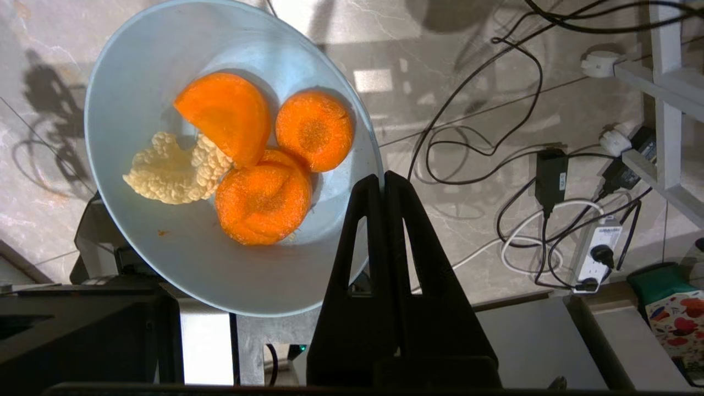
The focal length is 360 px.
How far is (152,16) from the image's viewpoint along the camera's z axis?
11.1cm

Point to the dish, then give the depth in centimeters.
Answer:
(165, 165), 14.8 centimeters

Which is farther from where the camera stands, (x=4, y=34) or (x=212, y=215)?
(x=4, y=34)

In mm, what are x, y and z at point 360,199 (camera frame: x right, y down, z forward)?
(2, 0, 116)

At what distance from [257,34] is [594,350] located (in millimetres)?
999

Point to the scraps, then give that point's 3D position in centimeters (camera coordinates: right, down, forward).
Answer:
(247, 159), at (-4.4, -1.6, 14.5)

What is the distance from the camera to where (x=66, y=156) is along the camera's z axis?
779 mm

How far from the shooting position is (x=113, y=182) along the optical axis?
141 mm

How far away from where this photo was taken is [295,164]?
0.492 feet

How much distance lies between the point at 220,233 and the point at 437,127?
1.922 feet

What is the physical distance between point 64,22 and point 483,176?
84.5 cm

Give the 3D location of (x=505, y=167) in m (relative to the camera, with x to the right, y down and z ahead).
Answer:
(0.308, -0.065, 0.729)

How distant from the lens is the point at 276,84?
0.479ft

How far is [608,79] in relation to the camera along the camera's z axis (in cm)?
61.8

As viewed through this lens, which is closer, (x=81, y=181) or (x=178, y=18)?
(x=178, y=18)

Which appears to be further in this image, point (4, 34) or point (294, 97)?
point (4, 34)

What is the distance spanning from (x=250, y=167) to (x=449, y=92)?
576 mm

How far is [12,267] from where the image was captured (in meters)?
0.963

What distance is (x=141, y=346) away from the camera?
1.101 feet
